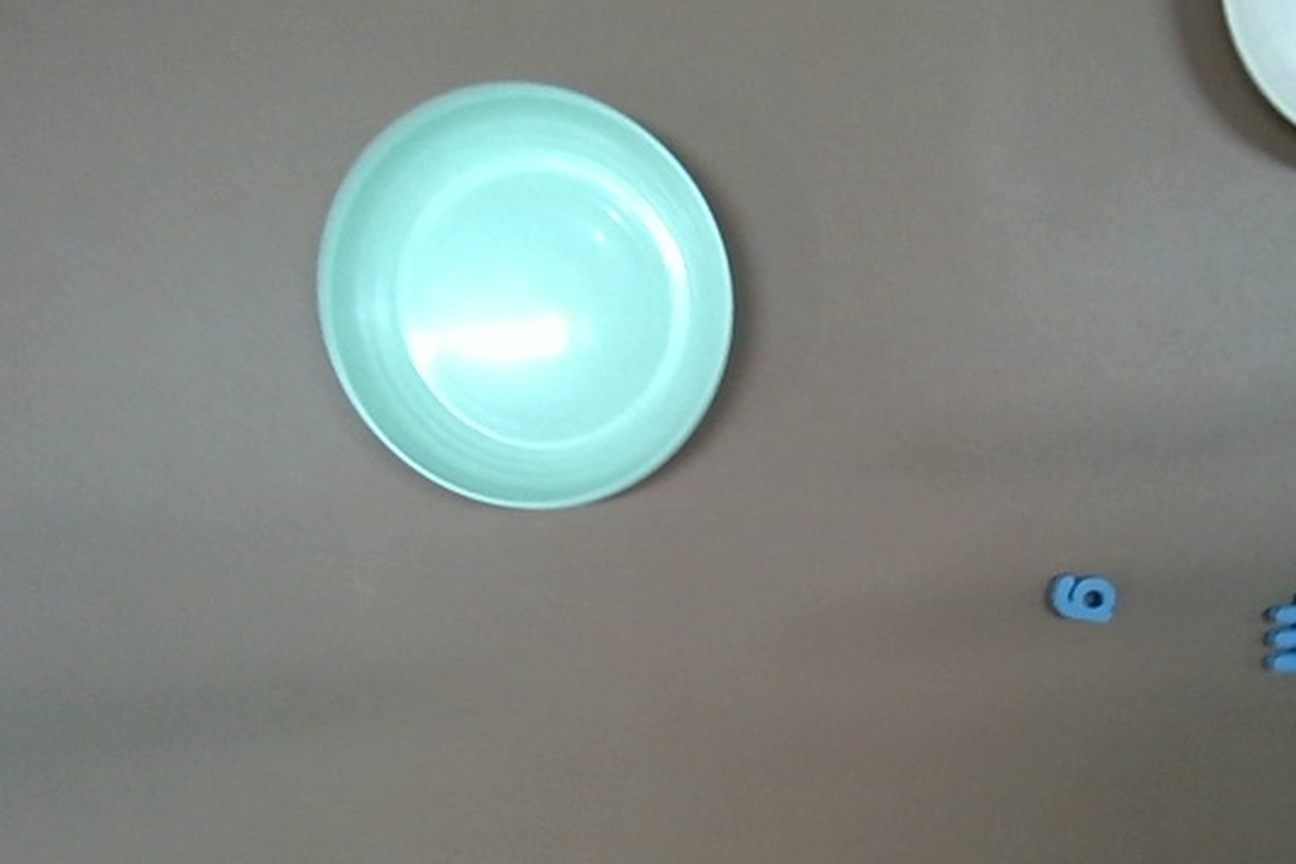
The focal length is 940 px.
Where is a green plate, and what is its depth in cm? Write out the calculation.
Pixel: (527, 297)
Opposite edges: (526, 83), (526, 508)
Size in pixels = 508 - 83 = 425 px
Real size ~ 20.1 cm
Distance from the camera = focal length * real size / size in pixels = 940 * 20.1 / 425 = 44.5 cm
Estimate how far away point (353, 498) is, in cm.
49.6
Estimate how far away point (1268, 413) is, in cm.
50.3
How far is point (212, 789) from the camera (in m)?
0.524
